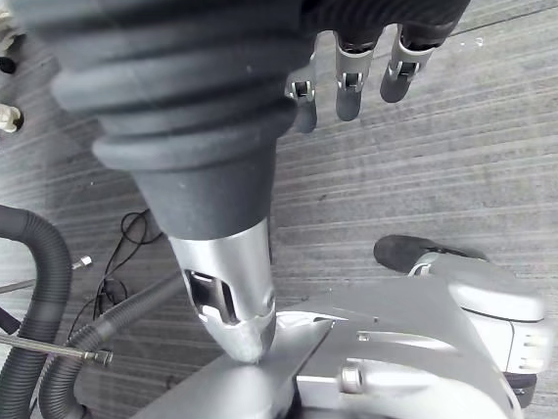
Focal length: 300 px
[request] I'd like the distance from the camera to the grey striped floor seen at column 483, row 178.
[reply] 58.6cm
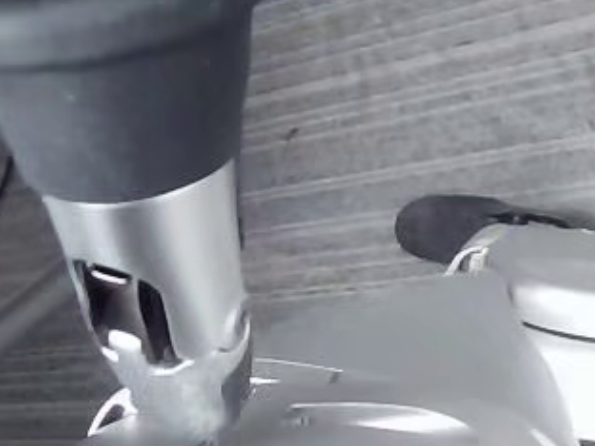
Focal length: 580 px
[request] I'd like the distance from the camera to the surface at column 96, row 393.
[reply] 77.7cm
